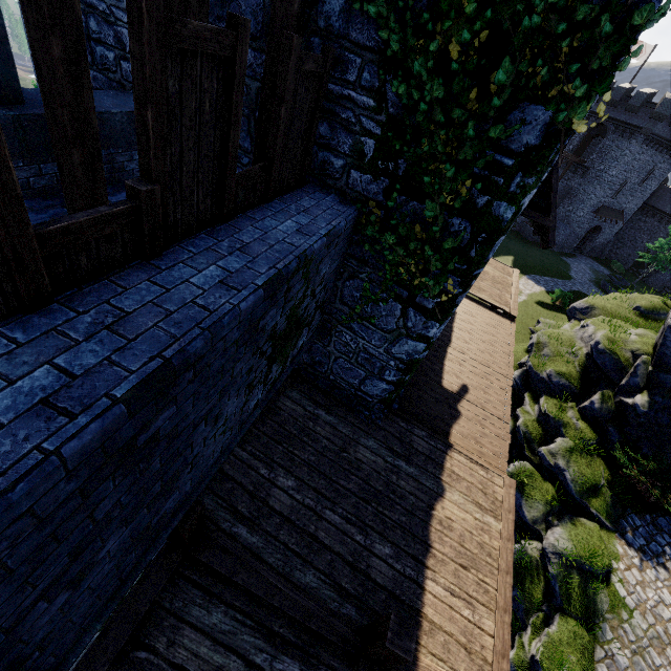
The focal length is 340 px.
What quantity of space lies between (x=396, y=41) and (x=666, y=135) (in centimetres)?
5089

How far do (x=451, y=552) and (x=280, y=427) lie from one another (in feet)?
12.1

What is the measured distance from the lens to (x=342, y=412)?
23.8 feet

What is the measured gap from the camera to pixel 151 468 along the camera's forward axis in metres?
2.58

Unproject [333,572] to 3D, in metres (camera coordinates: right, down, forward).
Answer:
(-0.02, 3.56, 5.02)

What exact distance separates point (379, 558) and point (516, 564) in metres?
8.42

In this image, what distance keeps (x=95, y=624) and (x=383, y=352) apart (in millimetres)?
5208

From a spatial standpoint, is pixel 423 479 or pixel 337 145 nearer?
pixel 337 145

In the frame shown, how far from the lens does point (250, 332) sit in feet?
10.5

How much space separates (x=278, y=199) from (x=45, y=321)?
10.5 ft

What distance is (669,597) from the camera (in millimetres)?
10266

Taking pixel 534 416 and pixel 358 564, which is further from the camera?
pixel 534 416

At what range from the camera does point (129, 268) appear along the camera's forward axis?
268 cm

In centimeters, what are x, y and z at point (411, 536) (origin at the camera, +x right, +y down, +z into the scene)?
(130, 344, 575)

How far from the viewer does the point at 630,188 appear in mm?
40906

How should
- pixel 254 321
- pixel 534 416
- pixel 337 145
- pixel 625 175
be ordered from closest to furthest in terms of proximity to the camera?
pixel 254 321 → pixel 337 145 → pixel 534 416 → pixel 625 175

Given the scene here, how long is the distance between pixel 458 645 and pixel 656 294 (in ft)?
182

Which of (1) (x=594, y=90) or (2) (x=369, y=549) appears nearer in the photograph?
(1) (x=594, y=90)

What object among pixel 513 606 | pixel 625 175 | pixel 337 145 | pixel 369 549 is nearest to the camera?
pixel 337 145

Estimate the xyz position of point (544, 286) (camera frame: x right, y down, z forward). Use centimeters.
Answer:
(2020, -471, 3241)

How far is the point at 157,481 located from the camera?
282cm

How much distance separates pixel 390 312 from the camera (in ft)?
19.8

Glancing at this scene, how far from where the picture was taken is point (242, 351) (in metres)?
3.27
